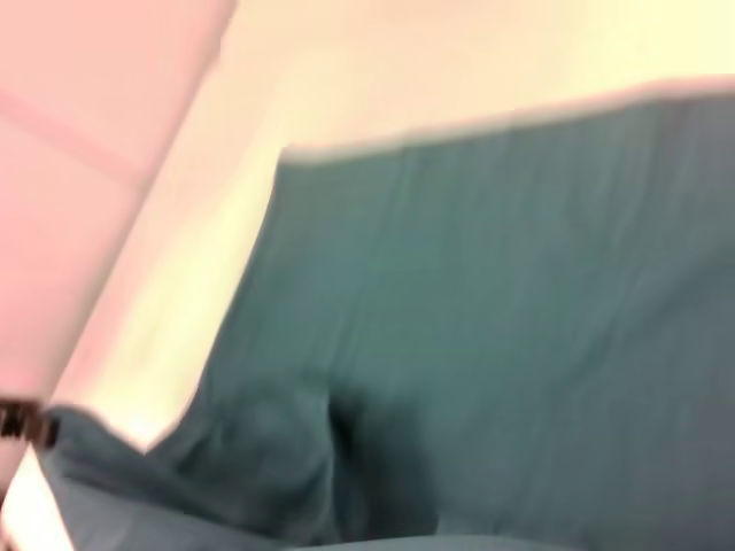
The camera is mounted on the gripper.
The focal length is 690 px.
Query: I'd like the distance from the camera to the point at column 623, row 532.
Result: It's roughly 312 mm from the lens.
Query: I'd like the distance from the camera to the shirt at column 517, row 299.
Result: It's roughly 410 mm from the lens.
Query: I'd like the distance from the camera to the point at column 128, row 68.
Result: It's roughly 890 mm from the lens.
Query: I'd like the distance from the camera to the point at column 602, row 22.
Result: It's roughly 457 mm from the lens.
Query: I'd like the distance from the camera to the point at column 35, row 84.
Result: It's roughly 829 mm from the lens.
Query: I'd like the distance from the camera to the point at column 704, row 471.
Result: It's roughly 300 mm from the lens.
